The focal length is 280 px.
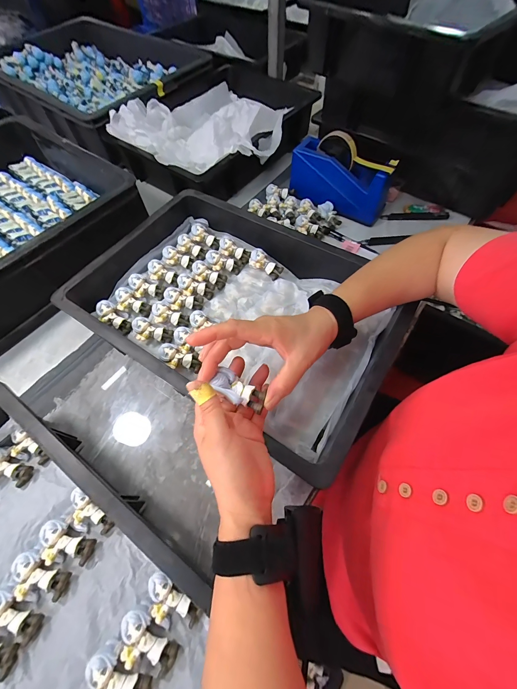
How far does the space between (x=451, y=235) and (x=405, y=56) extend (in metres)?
0.256

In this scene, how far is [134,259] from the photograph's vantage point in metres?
0.485

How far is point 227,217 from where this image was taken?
0.497m

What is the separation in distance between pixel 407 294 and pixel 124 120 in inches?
25.74

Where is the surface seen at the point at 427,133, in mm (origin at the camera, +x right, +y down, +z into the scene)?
(268, -333, 439)

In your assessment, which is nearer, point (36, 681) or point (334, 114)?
point (36, 681)

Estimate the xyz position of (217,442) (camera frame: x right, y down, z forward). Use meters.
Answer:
(-0.033, 0.079, 0.224)

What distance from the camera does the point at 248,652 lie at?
0.179 meters

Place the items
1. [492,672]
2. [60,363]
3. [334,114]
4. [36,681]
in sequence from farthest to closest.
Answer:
[334,114] → [60,363] → [36,681] → [492,672]

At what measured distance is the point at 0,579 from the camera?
305 mm

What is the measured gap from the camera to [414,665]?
0.180 metres

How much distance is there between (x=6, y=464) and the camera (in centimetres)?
35.2

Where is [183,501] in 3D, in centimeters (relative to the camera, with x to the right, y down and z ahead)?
(-9.5, 19.8, 35.0)

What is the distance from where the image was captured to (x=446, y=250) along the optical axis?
1.032 feet

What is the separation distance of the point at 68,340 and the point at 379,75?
0.634m

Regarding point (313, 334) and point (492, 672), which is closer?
point (492, 672)

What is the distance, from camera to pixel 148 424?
1.308ft

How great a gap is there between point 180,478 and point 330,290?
35.1cm

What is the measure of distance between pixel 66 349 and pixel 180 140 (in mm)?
518

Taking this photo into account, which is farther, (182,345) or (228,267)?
(228,267)

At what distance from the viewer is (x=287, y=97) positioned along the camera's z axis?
63.0 centimetres

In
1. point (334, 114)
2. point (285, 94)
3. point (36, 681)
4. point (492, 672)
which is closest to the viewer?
point (492, 672)

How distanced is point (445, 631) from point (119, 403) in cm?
41.7
